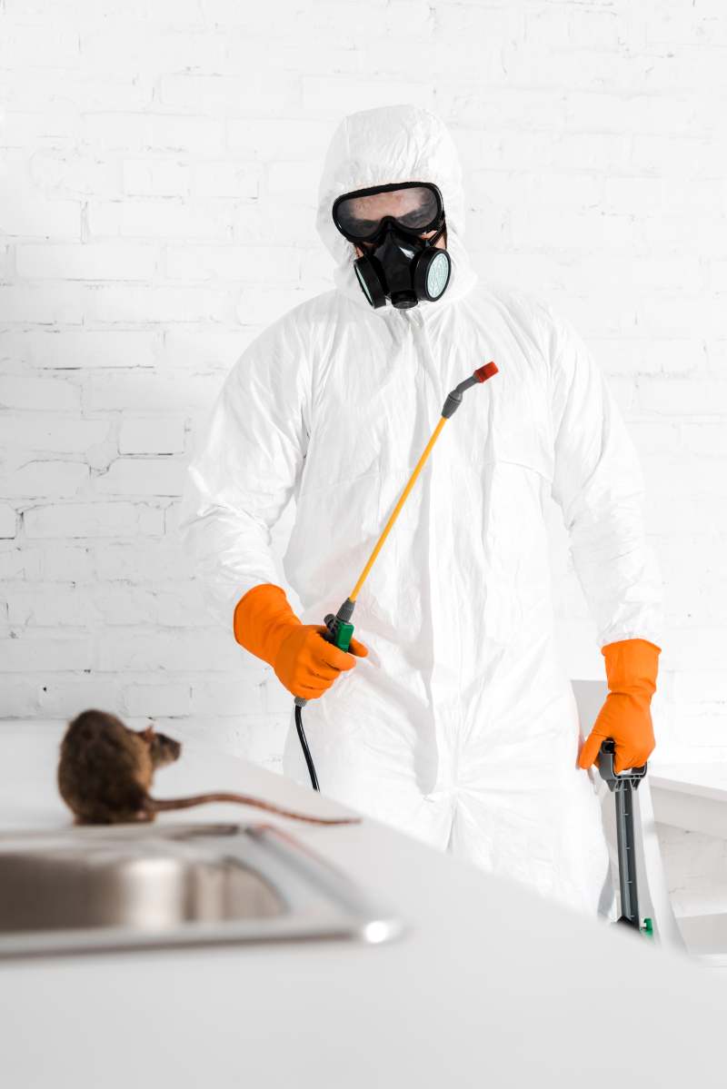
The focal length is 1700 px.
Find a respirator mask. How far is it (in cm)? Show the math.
Location: (395, 242)
Edge pixels: (376, 185), (419, 301)
Size in the image = sqrt((419 - 376)^2 + (301 - 185)^2) = 124 px
Real size ≈ 18.6 cm
Distance from the camera = focal length * real size / size in the image = 1700 * 18.6 / 124 = 255.0 cm
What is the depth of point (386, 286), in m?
2.542
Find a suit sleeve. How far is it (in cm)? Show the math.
Location: (601, 493)
Edge pixels: (548, 307), (633, 638)
Size in the image = sqrt((633 - 548)^2 + (638 - 307)^2) = 342 px
Real size ≈ 52.7 cm
Distance from the camera = focal length * real size / size in the image = 1700 * 52.7 / 342 = 262.0 cm
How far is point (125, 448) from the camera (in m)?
3.043
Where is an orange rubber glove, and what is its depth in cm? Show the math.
Location: (626, 705)
Edge pixels: (616, 773), (638, 639)
Size in the image = sqrt((638 - 616)^2 + (773 - 639)^2) = 136 px
Real size ≈ 20.3 cm
Distance from the camera = focal length * real size / size in the image = 1700 * 20.3 / 136 = 253.8 cm
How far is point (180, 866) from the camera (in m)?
1.616
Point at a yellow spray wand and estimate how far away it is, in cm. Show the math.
Location: (348, 606)
Edge pixels: (312, 782), (485, 364)
Size in the image = sqrt((485 - 312)^2 + (782 - 364)^2) = 452 px
Real size ≈ 62.6 cm
Distance from the camera = focal length * real size / size in the image = 1700 * 62.6 / 452 = 235.4 cm
